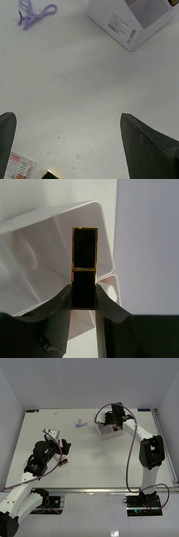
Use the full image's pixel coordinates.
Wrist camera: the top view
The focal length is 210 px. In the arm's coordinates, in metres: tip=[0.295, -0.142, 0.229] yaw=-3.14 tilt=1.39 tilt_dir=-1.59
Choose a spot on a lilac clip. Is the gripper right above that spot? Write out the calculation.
Lilac clip: pixel (35, 13)
Where the gripper would land: (53, 169)
Offset right in the image ≈ -0.059 m
Offset up in the image ≈ 0.329 m
Image right, in the arm's axes = (cos(yaw), sin(yaw)) = (cos(-3.14), sin(-3.14)) = (-1.000, -0.002)
Image up, in the arm's axes = (-sin(yaw), cos(yaw)) = (0.002, -1.000)
Move = offset right × image right + offset up × image up = -0.059 × (-1.000, -0.002) + 0.329 × (0.002, -1.000) = (0.060, -0.329) m
Goal = tip + move = (0.295, -0.142) + (0.060, -0.329) = (0.355, -0.471) m
Distance to move = √(0.060² + (-0.329)²) = 0.334 m
Lined up (within 0.02 m)? 0.334 ≥ 0.02, so no
